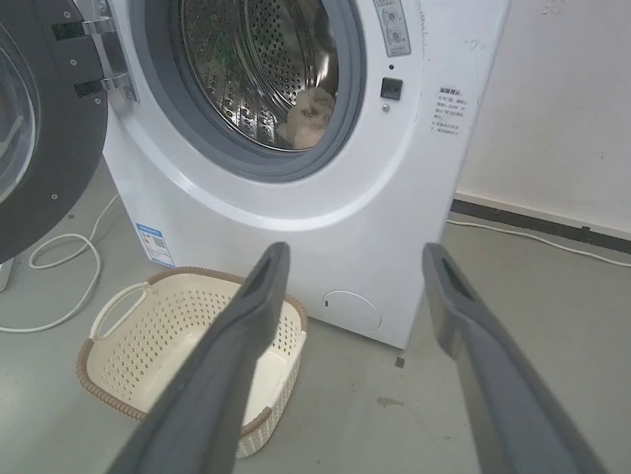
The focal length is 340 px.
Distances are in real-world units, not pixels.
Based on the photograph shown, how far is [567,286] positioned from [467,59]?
2.369 feet

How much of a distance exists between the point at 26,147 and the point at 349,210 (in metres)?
0.395

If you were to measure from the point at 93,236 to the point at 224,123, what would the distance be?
579 millimetres

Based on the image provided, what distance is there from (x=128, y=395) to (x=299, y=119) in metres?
0.543

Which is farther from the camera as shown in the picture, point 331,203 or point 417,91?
point 331,203

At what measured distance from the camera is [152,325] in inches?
24.02

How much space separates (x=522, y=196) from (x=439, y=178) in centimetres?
65.2

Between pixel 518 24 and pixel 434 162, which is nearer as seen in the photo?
pixel 434 162

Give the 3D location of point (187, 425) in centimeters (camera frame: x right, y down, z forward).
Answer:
(-2.2, 3.3, 6.0)

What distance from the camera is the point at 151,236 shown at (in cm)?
73.7

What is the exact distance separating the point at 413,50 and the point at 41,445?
0.771 meters

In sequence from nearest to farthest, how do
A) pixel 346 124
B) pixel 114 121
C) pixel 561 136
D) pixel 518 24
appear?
1. pixel 346 124
2. pixel 114 121
3. pixel 518 24
4. pixel 561 136

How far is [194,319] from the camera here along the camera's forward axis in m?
0.670

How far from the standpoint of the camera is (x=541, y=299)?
0.733 m

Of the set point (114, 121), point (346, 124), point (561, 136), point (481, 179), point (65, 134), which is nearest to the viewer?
point (346, 124)

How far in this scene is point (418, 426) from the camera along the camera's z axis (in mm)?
542

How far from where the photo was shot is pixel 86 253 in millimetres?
877

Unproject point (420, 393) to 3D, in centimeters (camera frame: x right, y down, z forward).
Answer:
(18.9, 28.1, 58.6)

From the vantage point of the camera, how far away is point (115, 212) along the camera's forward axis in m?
1.009

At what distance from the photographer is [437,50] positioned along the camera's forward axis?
30.7 centimetres

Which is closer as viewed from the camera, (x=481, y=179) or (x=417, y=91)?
(x=417, y=91)

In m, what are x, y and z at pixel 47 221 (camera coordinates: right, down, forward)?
(-0.392, -0.023, 0.512)

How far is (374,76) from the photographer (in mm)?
366
